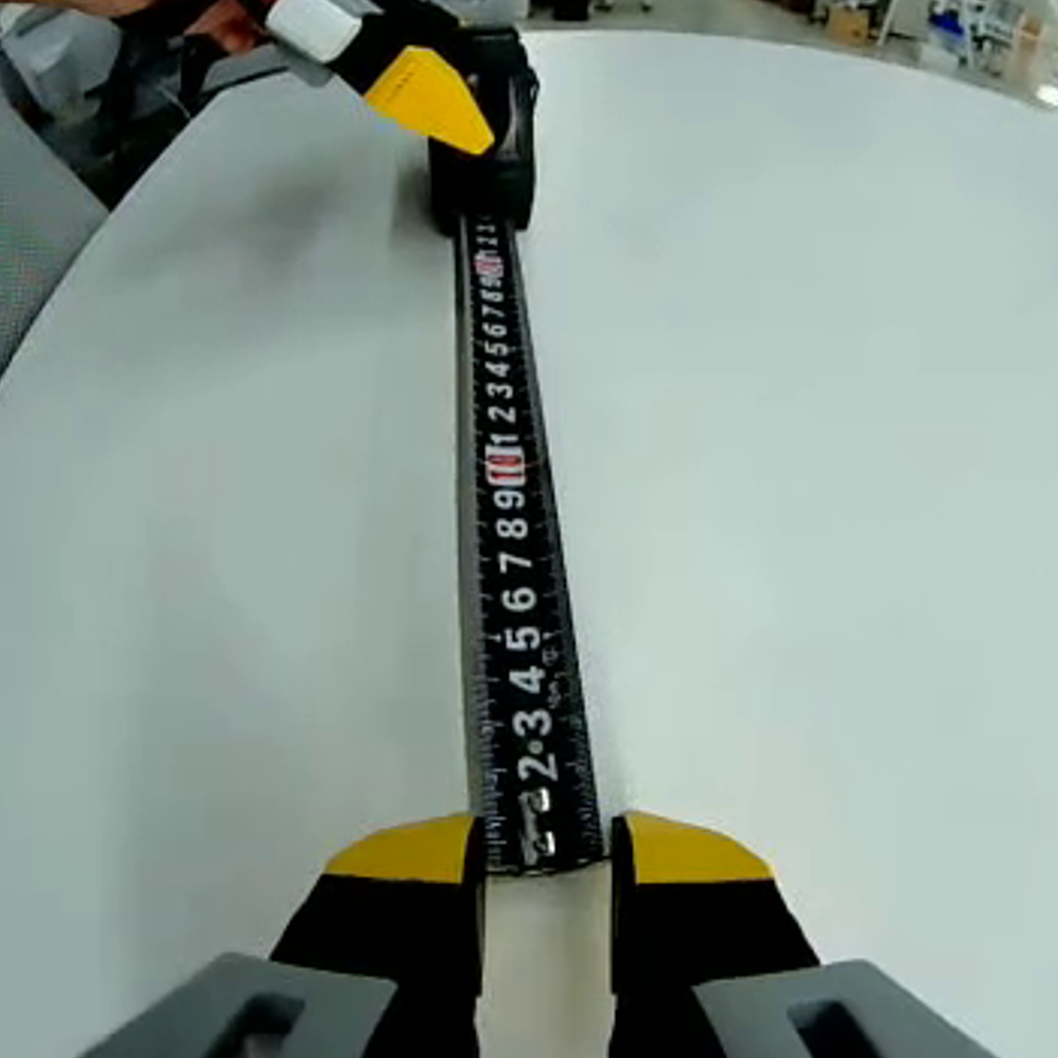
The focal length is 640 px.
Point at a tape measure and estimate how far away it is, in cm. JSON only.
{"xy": [538, 815], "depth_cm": 11.5}
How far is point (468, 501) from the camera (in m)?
0.167
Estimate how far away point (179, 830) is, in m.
0.123
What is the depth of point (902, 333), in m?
0.218
